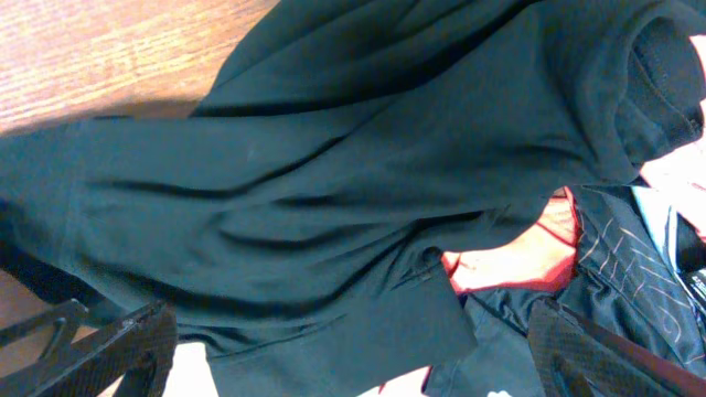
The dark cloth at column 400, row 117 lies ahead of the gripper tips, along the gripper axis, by 0.207 meters.
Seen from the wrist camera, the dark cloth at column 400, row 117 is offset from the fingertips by 0.038 meters right.
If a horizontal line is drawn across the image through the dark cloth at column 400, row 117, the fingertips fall below it.
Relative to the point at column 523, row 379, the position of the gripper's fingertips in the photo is higher.
